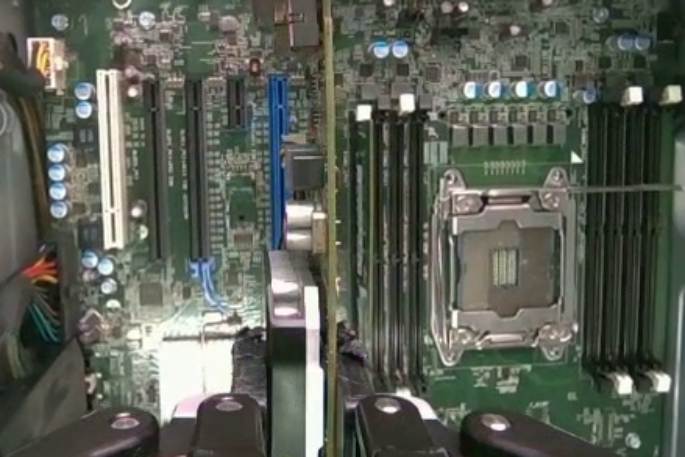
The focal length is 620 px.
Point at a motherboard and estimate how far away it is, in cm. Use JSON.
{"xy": [503, 103], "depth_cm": 31.1}
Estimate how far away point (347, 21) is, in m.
0.305
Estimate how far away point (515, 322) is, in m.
0.319
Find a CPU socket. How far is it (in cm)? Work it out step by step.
Location: (503, 240)
Edges: (501, 187), (506, 347)
Apparent size = sqrt((506 - 501)^2 + (347 - 187)^2) = 160 px
True size: about 8.4 cm
Depth = focal length * true size / apparent size = 620 * 8.4 / 160 = 32.5 cm
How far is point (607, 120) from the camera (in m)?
0.312
